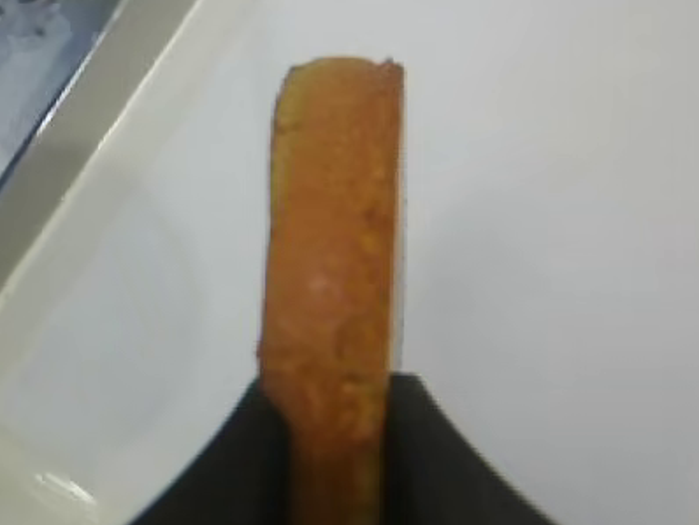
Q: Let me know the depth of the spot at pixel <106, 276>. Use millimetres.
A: 284 millimeters
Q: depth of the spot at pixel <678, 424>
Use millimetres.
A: 266 millimeters
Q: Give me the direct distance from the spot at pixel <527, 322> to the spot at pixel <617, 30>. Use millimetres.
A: 92 millimeters
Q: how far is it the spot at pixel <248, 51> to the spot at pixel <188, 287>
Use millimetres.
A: 79 millimeters
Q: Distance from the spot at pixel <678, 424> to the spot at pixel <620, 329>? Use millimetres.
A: 33 millimeters
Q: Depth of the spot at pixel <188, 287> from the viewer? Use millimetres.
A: 281 millimeters
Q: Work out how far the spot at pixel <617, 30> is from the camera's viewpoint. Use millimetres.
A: 265 millimeters
